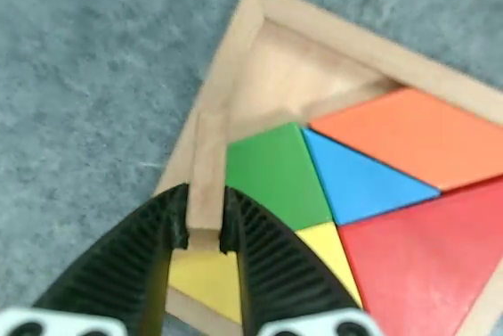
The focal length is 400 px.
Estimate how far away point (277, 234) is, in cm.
10.3
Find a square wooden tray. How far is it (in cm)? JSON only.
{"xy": [240, 25], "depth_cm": 13.7}
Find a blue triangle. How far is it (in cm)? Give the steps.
Location: (361, 180)
Opposite edges: (342, 224), (372, 159)
Apparent size = sqrt((372 - 342)^2 + (224 - 159)^2) = 72 px
Real size: about 2.4 cm
Distance from the camera = focal length * real size / apparent size = 400 * 2.4 / 72 = 13.3 cm
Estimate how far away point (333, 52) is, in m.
0.134
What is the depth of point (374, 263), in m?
0.133
